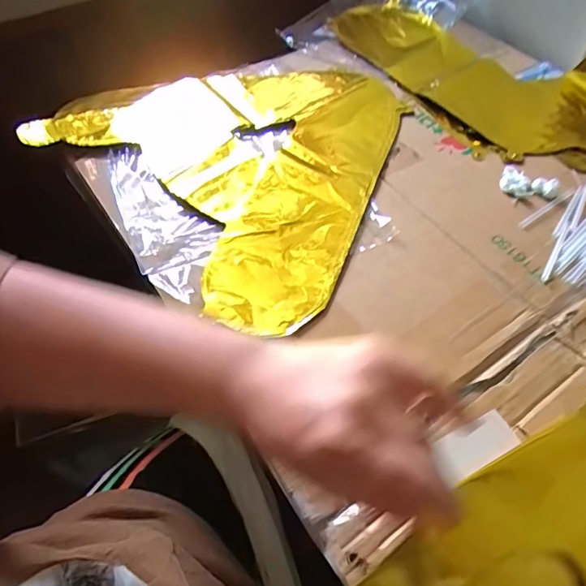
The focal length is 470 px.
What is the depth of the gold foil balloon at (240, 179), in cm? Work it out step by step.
Endpoints: (17, 135), (397, 135)
Real size ≈ 40.8 cm
Apparent size = 397 − 17 = 380 px
Distance = focal length × real size / apparent size = 470 × 40.8 / 380 = 50.5 cm
